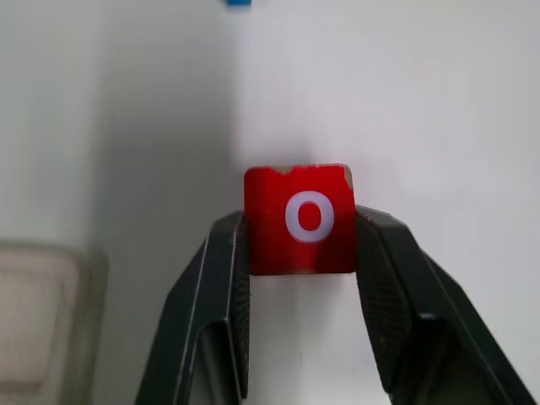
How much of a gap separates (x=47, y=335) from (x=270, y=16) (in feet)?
0.483

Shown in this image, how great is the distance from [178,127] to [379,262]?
93 mm

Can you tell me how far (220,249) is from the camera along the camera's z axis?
0.236 feet

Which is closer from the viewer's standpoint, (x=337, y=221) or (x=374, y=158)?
(x=337, y=221)

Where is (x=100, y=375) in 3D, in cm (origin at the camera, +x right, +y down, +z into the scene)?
(-5.4, 5.7, 10.7)

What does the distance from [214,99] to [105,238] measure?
0.220 ft

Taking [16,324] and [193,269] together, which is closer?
[193,269]

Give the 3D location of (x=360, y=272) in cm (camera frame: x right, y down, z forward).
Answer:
(2.5, 1.8, 8.7)

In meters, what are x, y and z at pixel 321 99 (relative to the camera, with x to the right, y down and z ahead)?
(0.022, -0.042, 0.134)

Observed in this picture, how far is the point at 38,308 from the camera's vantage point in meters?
0.109

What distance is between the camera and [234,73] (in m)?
0.136

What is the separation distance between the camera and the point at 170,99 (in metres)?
0.133

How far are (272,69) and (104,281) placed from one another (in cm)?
10.3

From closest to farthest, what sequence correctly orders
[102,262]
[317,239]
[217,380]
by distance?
[217,380], [317,239], [102,262]

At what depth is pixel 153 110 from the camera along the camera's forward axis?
0.432ft

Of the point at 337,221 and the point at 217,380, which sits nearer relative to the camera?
the point at 217,380

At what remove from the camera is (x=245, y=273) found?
0.272ft

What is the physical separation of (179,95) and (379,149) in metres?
0.082

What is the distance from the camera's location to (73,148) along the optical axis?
0.418 ft

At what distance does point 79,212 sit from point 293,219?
80mm

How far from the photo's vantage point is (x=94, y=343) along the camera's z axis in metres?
0.108

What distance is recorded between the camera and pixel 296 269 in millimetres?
91

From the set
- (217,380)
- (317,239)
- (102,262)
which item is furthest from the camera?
(102,262)
